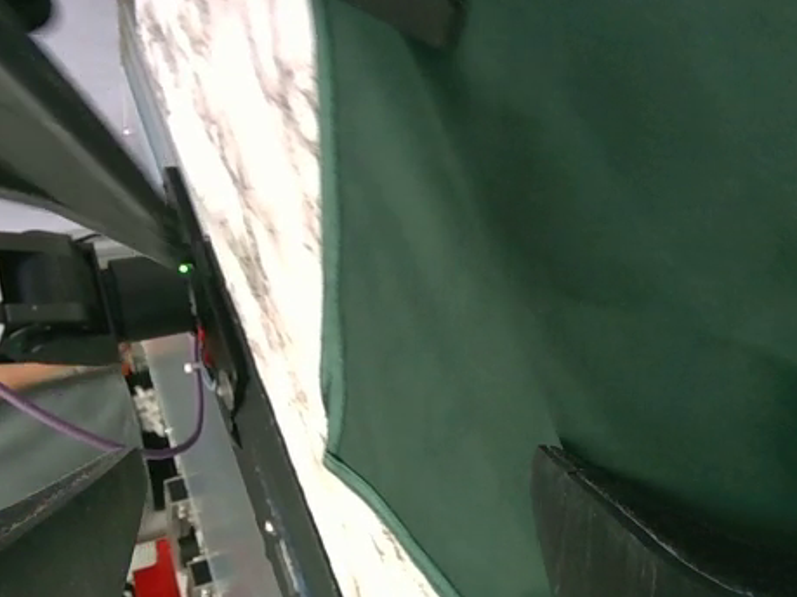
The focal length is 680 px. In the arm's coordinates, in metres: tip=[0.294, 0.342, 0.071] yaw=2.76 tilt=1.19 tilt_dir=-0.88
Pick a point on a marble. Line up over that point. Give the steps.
Marble: at (224, 21)
Going straight down, the gripper lands at: (526, 414)
Error right in the image ≈ -0.249 m
Error up in the image ≈ 0.103 m
Image right, in the arm's axes = (cos(yaw), sin(yaw)) = (cos(2.76), sin(2.76)) = (-0.928, 0.372)
Image up, in the arm's axes = (-sin(yaw), cos(yaw)) = (-0.372, -0.928)
Move = error right × image right + error up × image up = -0.249 × (-0.928, 0.372) + 0.103 × (-0.372, -0.928) = (0.193, -0.188) m
Target = tip + move = (0.294, 0.342) + (0.193, -0.188) = (0.487, 0.154) m
Length of the move = √(0.193² + (-0.188)²) = 0.269 m
Lined up to begin with (within 0.02 m)? 0.269 ≥ 0.02, so no
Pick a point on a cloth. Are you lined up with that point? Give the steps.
Cloth: at (619, 219)
Going straight down, the gripper lands at: (526, 414)
Error right in the image ≈ 0.023 m
Error up in the image ≈ 0.052 m
Image right, in the arm's axes = (cos(yaw), sin(yaw)) = (cos(2.76), sin(2.76)) = (-0.928, 0.372)
Image up, in the arm's axes = (-sin(yaw), cos(yaw)) = (-0.372, -0.928)
Move = error right × image right + error up × image up = 0.023 × (-0.928, 0.372) + 0.052 × (-0.372, -0.928) = (-0.041, -0.040) m
Target = tip + move = (0.294, 0.342) + (-0.041, -0.040) = (0.253, 0.302) m
Length of the move = √((-0.041)² + (-0.040)²) = 0.057 m
Lined up (within 0.02 m)? 0.057 ≥ 0.02, so no
